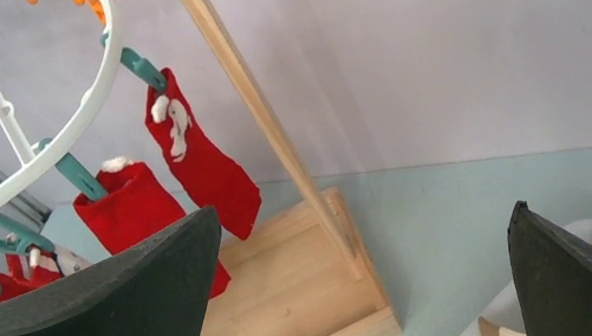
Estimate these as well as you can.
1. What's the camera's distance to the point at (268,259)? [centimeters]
79.6
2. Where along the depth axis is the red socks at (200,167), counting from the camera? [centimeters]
54.3
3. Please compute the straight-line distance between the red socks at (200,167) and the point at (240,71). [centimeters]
11.8
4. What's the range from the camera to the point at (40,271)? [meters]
0.449
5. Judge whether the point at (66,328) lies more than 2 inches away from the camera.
yes
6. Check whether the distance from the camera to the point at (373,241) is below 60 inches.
yes
